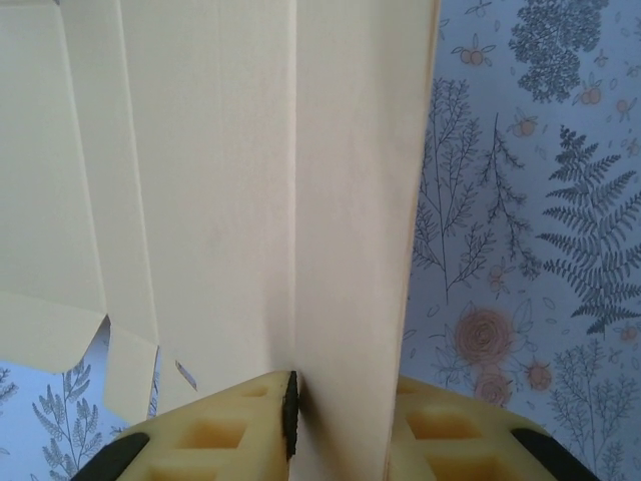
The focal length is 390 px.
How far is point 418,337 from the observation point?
0.899 ft

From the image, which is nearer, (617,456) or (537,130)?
(537,130)

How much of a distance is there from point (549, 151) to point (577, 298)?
0.366ft

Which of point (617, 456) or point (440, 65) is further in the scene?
point (617, 456)

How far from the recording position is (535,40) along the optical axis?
277 mm

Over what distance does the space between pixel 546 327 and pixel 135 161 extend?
11.49 inches

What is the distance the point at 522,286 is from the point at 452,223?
2.83 inches

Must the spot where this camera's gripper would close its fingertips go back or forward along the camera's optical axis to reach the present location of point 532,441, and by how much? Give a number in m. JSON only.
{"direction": "back", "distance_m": 0.034}

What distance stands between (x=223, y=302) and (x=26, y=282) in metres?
0.133

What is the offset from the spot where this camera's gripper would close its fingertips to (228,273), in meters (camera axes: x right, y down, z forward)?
(-0.032, -0.025, 0.035)

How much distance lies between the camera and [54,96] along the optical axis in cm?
16.5

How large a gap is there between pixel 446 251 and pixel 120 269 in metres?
0.203

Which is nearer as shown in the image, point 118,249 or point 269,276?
point 269,276

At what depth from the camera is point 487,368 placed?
283 mm

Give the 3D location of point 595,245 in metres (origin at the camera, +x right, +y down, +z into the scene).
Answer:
(0.205, 0.004, 0.292)

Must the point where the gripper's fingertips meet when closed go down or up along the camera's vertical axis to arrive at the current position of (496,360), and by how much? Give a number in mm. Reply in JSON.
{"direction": "down", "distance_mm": 52}

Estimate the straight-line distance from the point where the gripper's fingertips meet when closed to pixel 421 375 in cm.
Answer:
20.4

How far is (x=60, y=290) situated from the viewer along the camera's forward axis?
195 millimetres

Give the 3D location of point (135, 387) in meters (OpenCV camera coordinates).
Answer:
(-0.093, 0.072, 0.191)

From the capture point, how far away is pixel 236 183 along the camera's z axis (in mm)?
117

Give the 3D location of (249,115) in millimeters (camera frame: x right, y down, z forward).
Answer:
(-20, -34, 106)

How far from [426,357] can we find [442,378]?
2.0cm

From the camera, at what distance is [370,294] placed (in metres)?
0.062

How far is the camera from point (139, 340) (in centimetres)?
18.6

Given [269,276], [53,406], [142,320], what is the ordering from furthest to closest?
1. [53,406]
2. [142,320]
3. [269,276]

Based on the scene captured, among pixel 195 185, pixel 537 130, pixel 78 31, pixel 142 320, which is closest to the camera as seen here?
pixel 195 185

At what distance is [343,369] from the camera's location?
2.80 inches
